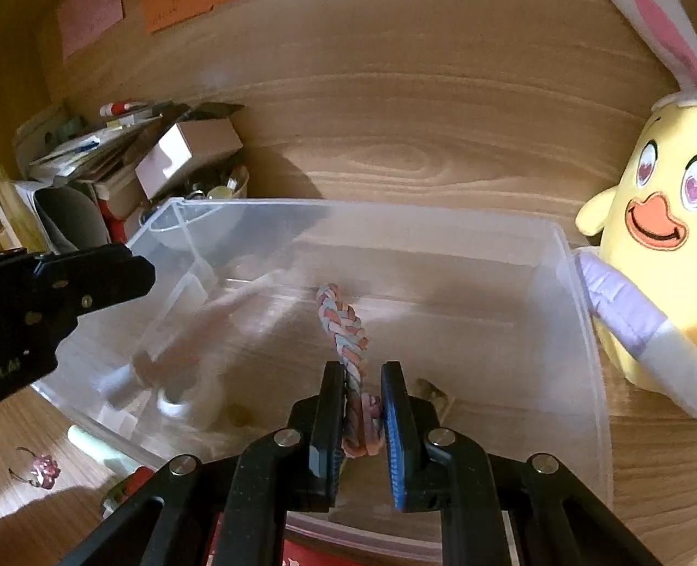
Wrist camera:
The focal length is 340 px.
[INFO] 3D dist the point at (154, 343) to the point at (414, 234): 7.1 inches
[INFO] measured depth of the point at (303, 443): 3.0 inches
[INFO] depth at the point at (101, 372): 6.3 inches
